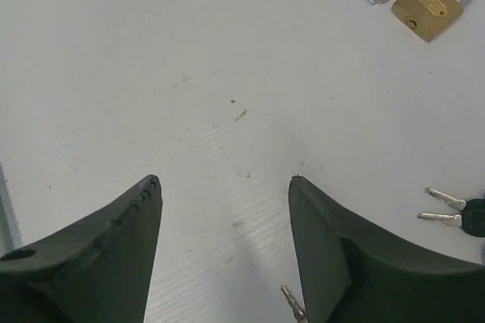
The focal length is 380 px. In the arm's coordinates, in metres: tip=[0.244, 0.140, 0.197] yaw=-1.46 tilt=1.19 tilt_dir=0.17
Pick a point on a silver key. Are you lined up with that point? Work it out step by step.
Silver key: at (287, 293)
Going straight down, the gripper lands at: (258, 225)
Gap right in the image ≈ 0.023 m
Gap up in the image ≈ -0.053 m
Image right, in the arm's axes = (cos(yaw), sin(yaw)) = (cos(-1.46), sin(-1.46)) = (0.111, -0.994)
Image up, in the arm's axes = (-sin(yaw), cos(yaw)) = (0.994, 0.111)
Move = gap right × image right + gap up × image up = 0.023 × (0.111, -0.994) + (-0.053) × (0.994, 0.111) = (-0.050, -0.029) m
Goal = tip + move = (0.244, 0.140) + (-0.050, -0.029) = (0.194, 0.111) m
Distance to move = √((-0.050)² + (-0.029)²) = 0.058 m
Lined up (within 0.02 m)? 0.058 ≥ 0.02, so no
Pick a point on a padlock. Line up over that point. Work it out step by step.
Padlock: at (426, 9)
Going straight down, the gripper lands at: (258, 225)
Gap right in the image ≈ 0.157 m
Gap up in the image ≈ 0.186 m
Image right, in the arm's axes = (cos(yaw), sin(yaw)) = (cos(-1.46), sin(-1.46)) = (0.111, -0.994)
Image up, in the arm's axes = (-sin(yaw), cos(yaw)) = (0.994, 0.111)
Move = gap right × image right + gap up × image up = 0.157 × (0.111, -0.994) + 0.186 × (0.994, 0.111) = (0.202, -0.135) m
Goal = tip + move = (0.244, 0.140) + (0.202, -0.135) = (0.446, 0.005) m
Distance to move = √(0.202² + (-0.135)²) = 0.243 m
Lined up before the move (within 0.02 m)? 0.243 ≥ 0.02, so no
